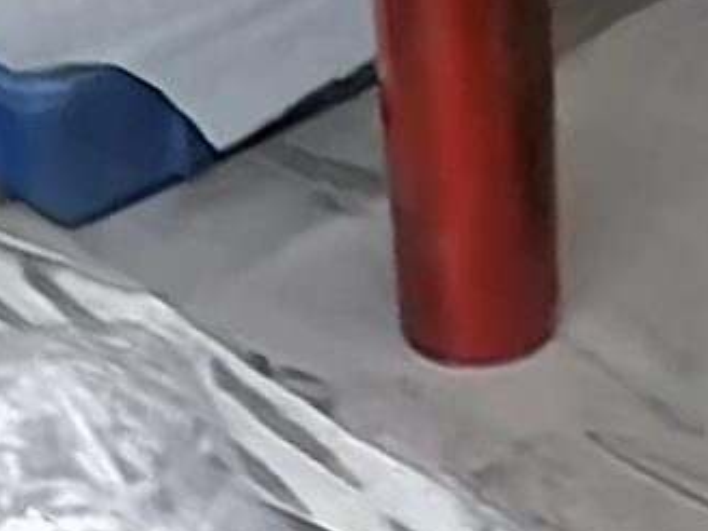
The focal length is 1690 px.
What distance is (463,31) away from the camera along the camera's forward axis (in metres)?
0.550

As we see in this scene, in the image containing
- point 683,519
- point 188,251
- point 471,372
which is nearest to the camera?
point 683,519

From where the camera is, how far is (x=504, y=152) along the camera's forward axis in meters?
0.583

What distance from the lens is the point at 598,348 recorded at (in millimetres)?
609

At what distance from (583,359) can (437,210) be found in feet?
0.251

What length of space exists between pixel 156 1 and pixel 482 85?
0.196 m

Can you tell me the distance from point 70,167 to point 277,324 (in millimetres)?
133

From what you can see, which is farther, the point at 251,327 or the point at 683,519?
the point at 251,327

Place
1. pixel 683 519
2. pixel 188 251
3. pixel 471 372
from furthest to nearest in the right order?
pixel 188 251
pixel 471 372
pixel 683 519

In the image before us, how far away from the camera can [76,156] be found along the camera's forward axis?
0.711 meters

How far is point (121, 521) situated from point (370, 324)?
18.1cm

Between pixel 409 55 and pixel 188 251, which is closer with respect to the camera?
pixel 409 55

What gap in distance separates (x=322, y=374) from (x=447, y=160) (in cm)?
9.3

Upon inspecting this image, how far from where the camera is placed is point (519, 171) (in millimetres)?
591

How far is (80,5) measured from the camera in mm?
697

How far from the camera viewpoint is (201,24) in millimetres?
690

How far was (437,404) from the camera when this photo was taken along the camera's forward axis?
1.935ft

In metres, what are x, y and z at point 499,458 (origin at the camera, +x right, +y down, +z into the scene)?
(0.048, 0.064, 0.564)

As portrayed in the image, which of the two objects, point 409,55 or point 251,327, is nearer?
point 409,55

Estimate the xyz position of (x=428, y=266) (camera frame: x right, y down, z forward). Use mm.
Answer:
(26, 0, 599)

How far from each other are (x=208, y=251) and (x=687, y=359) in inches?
7.58

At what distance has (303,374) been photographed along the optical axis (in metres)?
0.612

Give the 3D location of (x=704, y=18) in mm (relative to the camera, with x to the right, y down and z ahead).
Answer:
(169, -119, 814)
